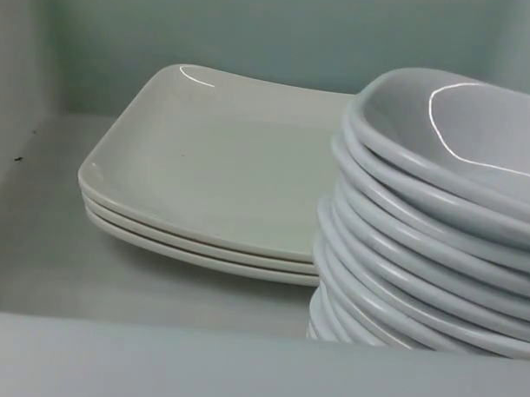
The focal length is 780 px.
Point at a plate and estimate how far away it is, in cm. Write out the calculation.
Position in the image: (128, 236)
Edges: (94, 223), (305, 285)
Size in pixels = √((305 − 94)² + (285 − 223)²) = 220 px
True size ≈ 11.8 cm
Depth = focal length × true size ÷ size in pixels = 780 × 11.8 ÷ 220 = 41.8 cm
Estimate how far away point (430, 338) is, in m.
0.230
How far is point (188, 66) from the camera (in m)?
0.598
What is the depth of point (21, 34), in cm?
54.3
